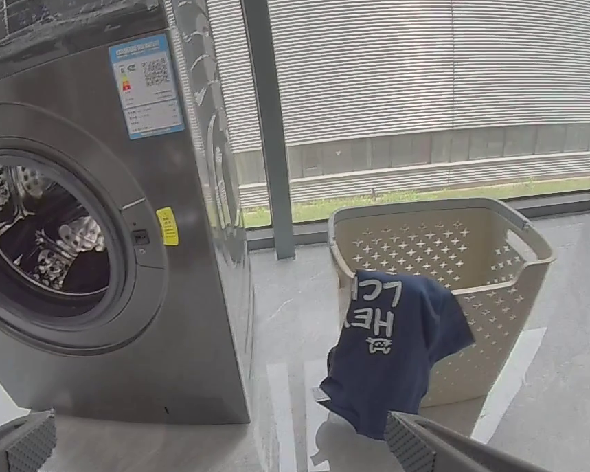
[INFO] the spot at pixel 40,273 distance to camera: 58.9 centimeters.
[INFO] the spot at pixel 195,426 observed depth: 67.4 centimeters.
[INFO] the spot at pixel 482,167 depth value: 132.9 centimeters.
[INFO] line length the spot at pixel 40,273 to the spot at pixel 25,446: 68.1 centimeters.
[INFO] far object the spot at pixel 25,446 vs the spot at pixel 357,413: The spot at pixel 357,413.
[INFO] the spot at pixel 454,337 observed depth: 58.7 centimeters.
[INFO] the spot at pixel 21,297 depth value: 51.8 centimeters.
[INFO] 3D dist the spot at pixel 482,167 to the spot at pixel 21,297: 150.7 centimeters.
